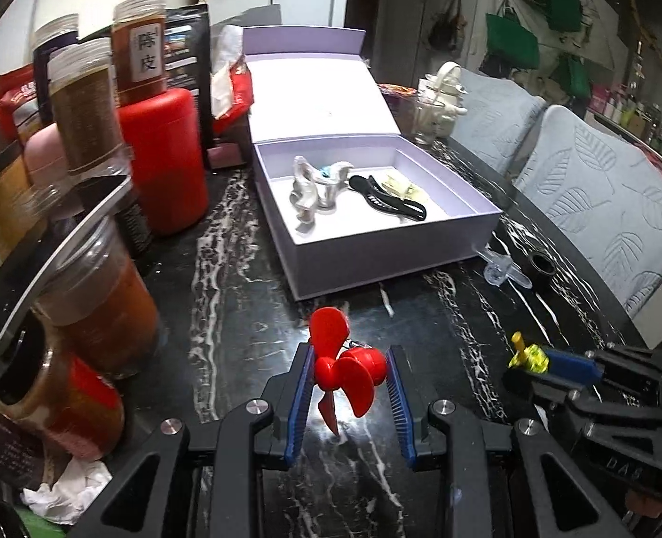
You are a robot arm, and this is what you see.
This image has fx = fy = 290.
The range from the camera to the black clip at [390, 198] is 32.6 centimetres.
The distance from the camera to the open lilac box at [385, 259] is 24.4 centimetres.
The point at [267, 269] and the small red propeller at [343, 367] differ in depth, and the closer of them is the small red propeller at [343, 367].
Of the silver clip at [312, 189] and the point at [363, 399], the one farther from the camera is the silver clip at [312, 189].
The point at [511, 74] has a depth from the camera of 137.6 centimetres.
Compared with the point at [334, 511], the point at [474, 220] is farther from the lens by 12.8 centimetres.
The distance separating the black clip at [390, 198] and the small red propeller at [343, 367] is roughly 26.1 centimetres.
